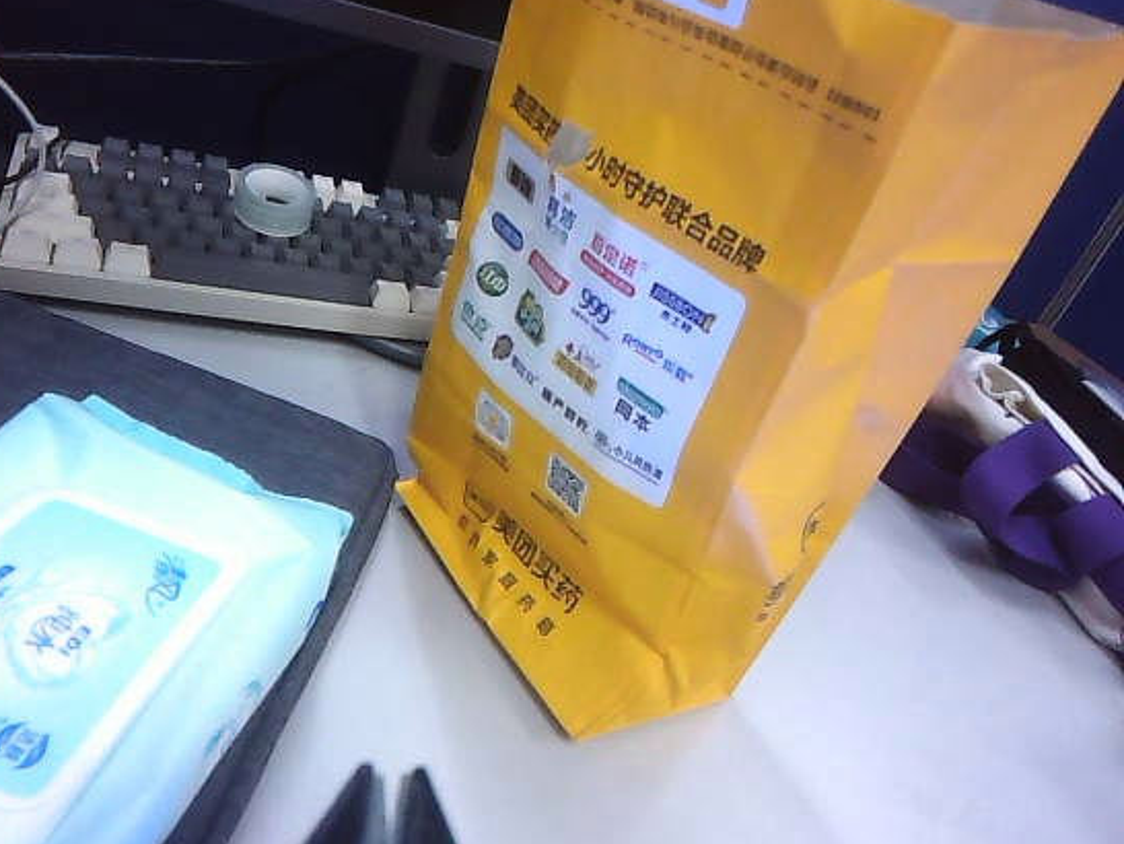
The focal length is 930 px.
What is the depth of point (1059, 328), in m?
0.933
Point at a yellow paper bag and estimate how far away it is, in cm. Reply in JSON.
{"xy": [738, 289], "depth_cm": 26.3}
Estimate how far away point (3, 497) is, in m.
0.287
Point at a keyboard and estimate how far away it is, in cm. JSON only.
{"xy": [229, 239], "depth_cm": 53.3}
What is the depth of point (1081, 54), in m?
0.223
